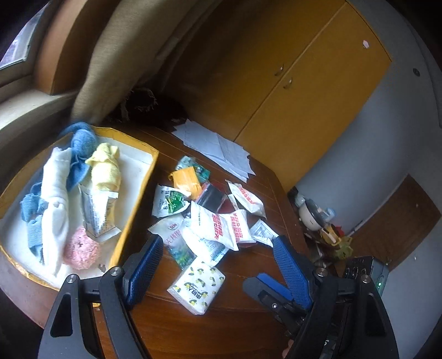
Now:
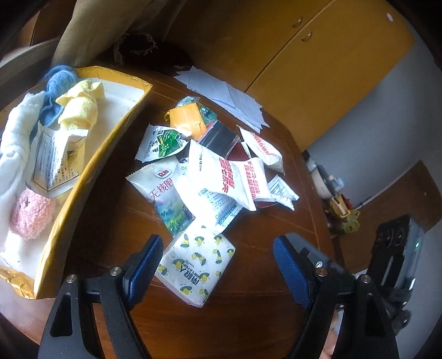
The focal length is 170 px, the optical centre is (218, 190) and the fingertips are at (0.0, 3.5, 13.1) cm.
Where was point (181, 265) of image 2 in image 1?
[189, 286]
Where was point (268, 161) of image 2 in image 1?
[251, 209]
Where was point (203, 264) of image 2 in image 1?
[203, 286]
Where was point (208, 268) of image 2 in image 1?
[207, 288]
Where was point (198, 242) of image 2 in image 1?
[200, 272]
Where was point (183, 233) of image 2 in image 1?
[189, 266]
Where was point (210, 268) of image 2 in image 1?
[208, 289]
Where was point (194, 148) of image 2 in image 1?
[194, 208]
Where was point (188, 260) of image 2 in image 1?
[193, 283]
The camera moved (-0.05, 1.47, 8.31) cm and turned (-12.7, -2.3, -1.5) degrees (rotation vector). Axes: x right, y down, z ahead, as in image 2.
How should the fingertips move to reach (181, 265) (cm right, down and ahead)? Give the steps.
Match in image 1: (189, 286)
Lens distortion: too large to triangulate
Depth: about 12.5 cm
Right of the camera: about -2.9 cm
Down from the camera: about 6.0 cm
From the fingertips = (right, down, depth) - fingertips = (-2.9, 6.0, 12.5) - (0.0, 3.5, 13.1) = (-2.9, 2.5, -0.6) cm
Would the fingertips close on that exact spot? no
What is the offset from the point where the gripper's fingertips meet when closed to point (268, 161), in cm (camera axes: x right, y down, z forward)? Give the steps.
Match in image 1: (251, 209)
Lens distortion: too large to triangulate
Depth: about 30.4 cm
Right of the camera: about 9.4 cm
Down from the camera: about -5.4 cm
From the fingertips = (right, down, depth) - fingertips = (9.4, -5.4, 30.4) - (0.0, 3.5, 13.1) = (9.4, -8.9, 17.3) cm
Would the fingertips close on that exact spot? no
